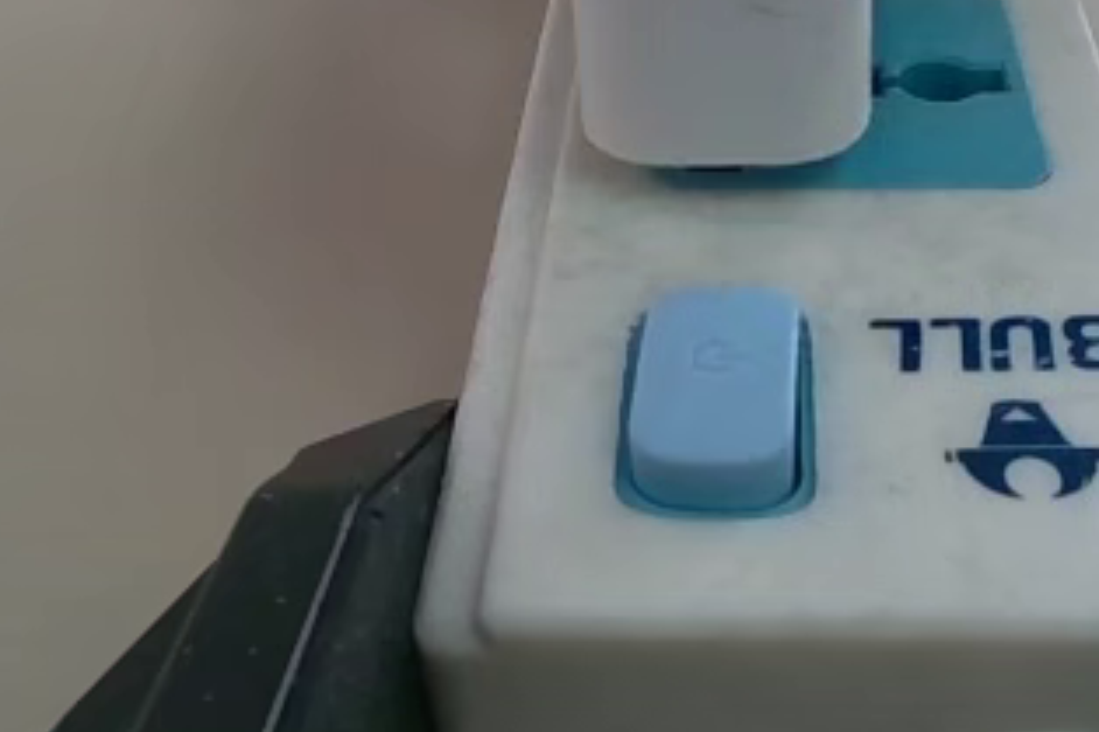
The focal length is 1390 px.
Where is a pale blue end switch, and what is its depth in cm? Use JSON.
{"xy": [708, 432], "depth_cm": 8.8}
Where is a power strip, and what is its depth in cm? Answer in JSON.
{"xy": [1037, 590], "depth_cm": 8.2}
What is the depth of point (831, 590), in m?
0.083
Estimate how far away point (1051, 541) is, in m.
0.085
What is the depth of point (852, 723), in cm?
8.6
